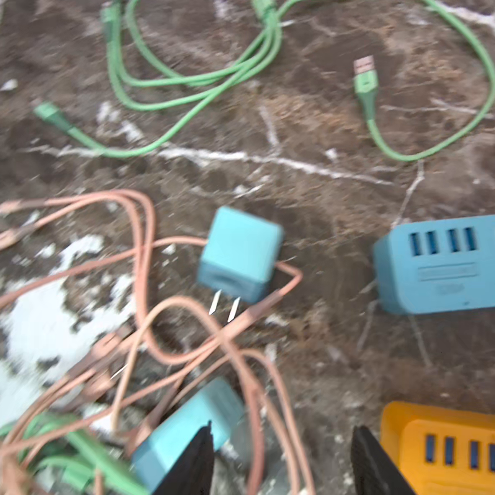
- the teal charger block seen at (243, 246) width (real): 42 mm
- distance from camera to the teal charger block seen at (243, 246): 164 mm
